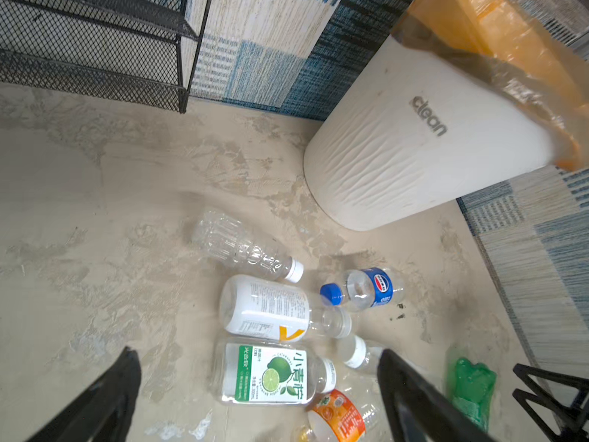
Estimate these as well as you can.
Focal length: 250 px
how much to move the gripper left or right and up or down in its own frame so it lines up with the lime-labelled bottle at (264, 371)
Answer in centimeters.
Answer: The in-plane displacement from the gripper axis to the lime-labelled bottle at (264, 371) amounts to 0.3 cm to the right and 19.9 cm down.
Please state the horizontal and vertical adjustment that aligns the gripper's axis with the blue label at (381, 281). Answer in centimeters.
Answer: Aligning the claw with the blue label at (381, 281) in the end effector's frame takes 19.3 cm to the right and 17.9 cm down.
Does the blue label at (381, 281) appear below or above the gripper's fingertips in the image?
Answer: The blue label at (381, 281) appears above the gripper's fingertips in the image.
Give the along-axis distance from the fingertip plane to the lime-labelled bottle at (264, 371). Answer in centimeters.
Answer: About 12.7 cm along the axis.
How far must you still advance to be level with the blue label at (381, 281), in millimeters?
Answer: 254 mm forward.
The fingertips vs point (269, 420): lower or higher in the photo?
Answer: In the photo, the fingertips appear higher than point (269, 420).
